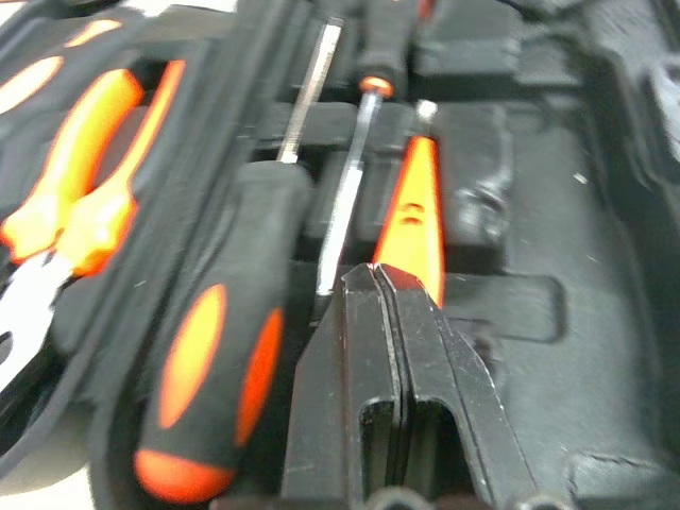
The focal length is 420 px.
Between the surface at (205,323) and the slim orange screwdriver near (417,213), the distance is 6cm.
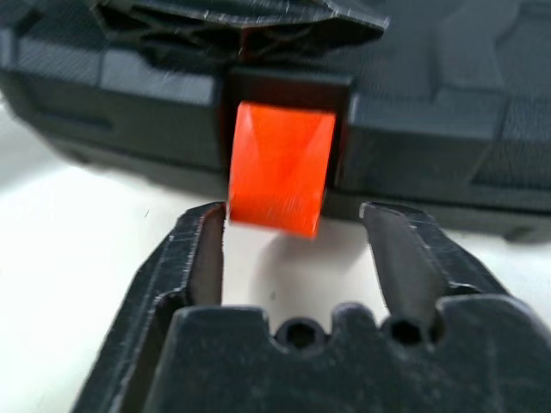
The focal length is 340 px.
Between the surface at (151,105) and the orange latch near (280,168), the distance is 4cm.
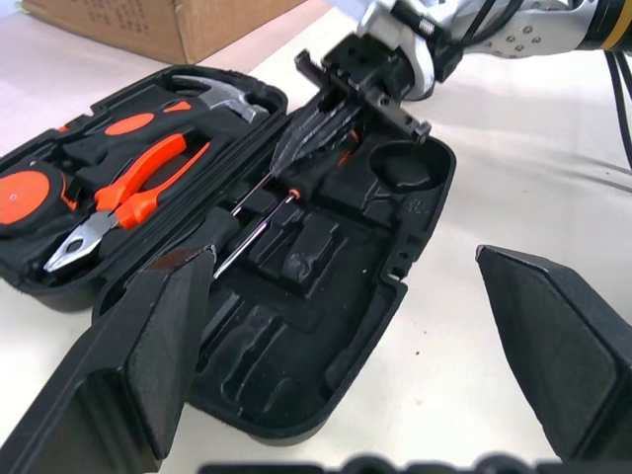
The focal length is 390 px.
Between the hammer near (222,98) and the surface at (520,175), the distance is 26cm.
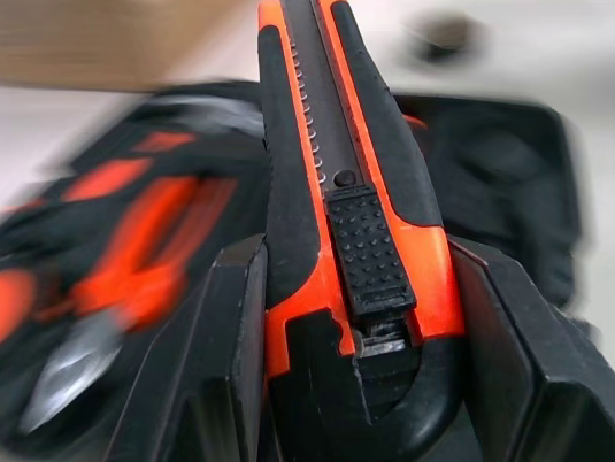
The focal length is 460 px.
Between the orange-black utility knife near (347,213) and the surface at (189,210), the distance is 14cm.
